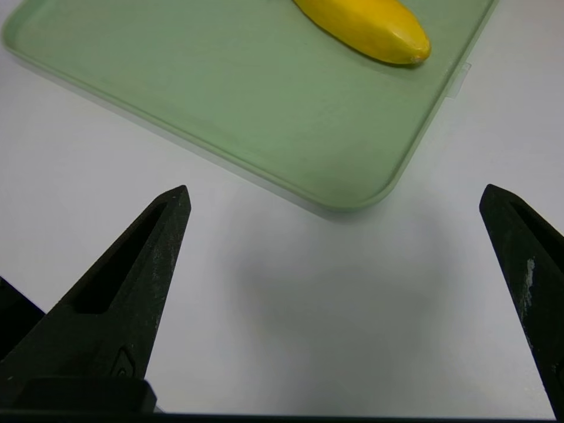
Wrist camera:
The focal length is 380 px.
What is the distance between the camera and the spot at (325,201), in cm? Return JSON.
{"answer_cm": 23.1}
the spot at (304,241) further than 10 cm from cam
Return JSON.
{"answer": true}
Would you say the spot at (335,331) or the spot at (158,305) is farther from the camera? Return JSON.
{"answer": "spot at (335,331)"}
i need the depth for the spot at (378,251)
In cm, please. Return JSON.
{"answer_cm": 21.8}
